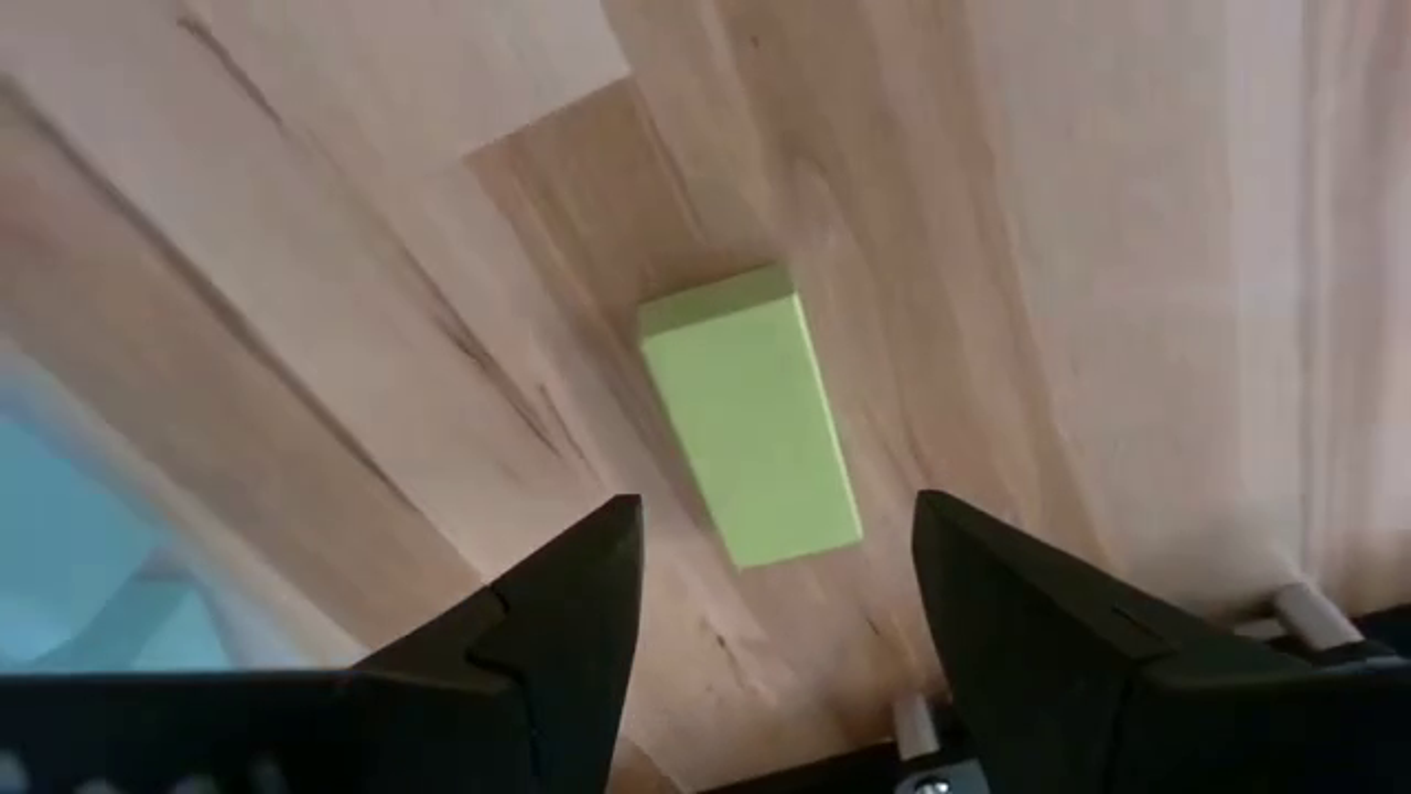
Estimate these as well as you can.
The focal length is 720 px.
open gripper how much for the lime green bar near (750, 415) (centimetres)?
2.9 cm

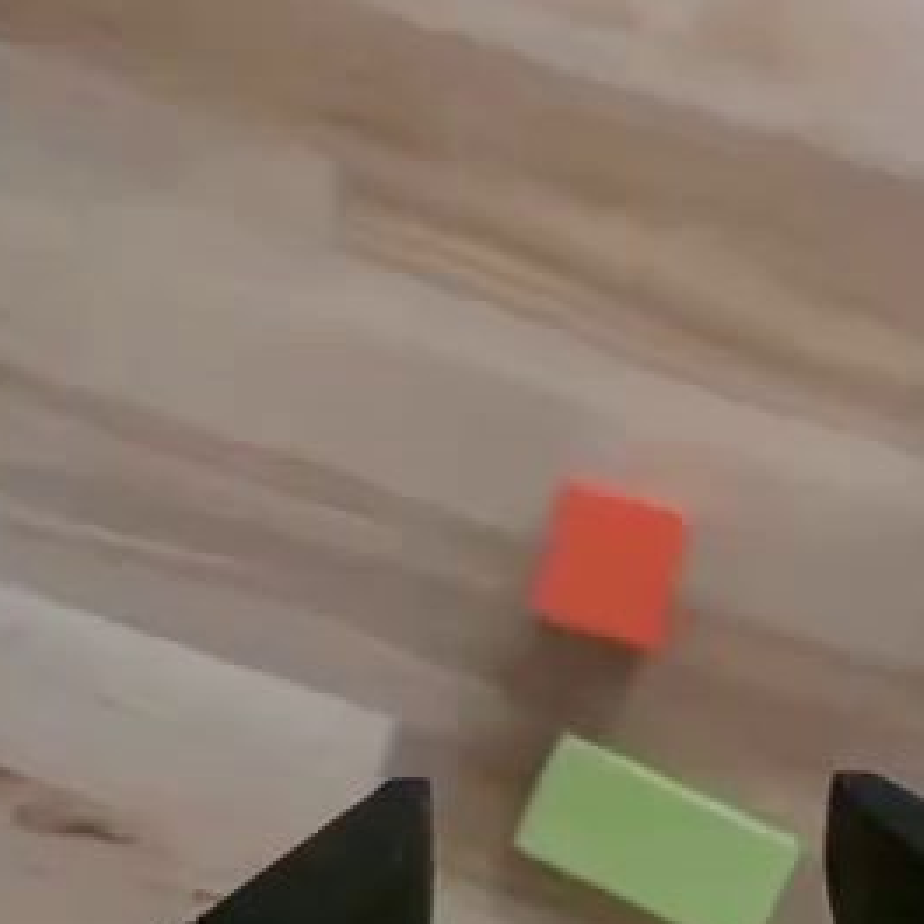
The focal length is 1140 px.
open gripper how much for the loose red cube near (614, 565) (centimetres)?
3.0 cm

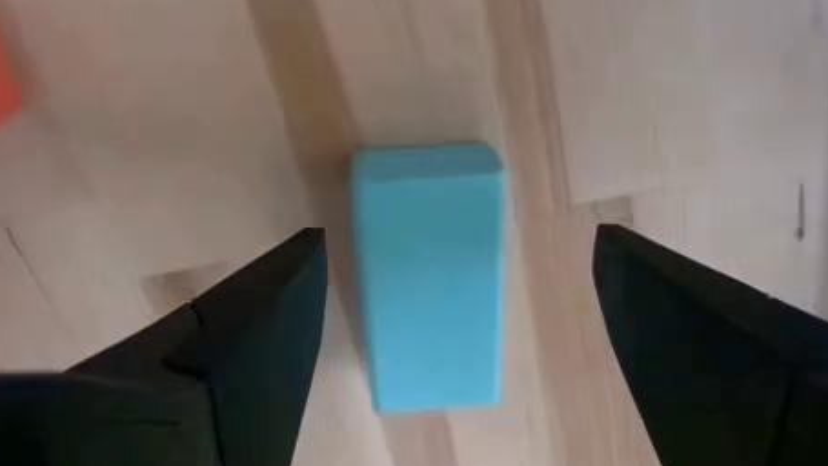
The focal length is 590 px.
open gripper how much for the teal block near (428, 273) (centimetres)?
3.0 cm

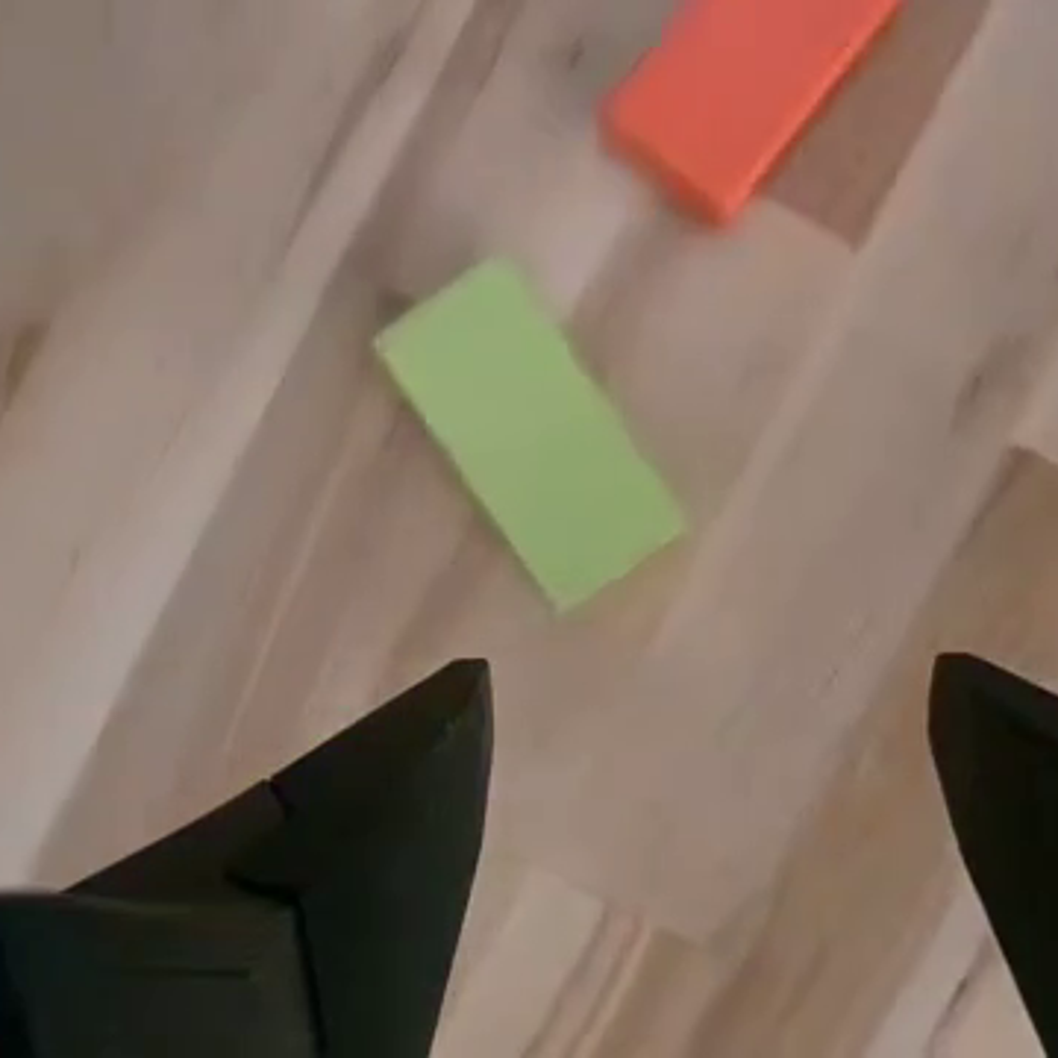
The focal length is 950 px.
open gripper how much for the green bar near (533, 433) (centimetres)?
3.0 cm

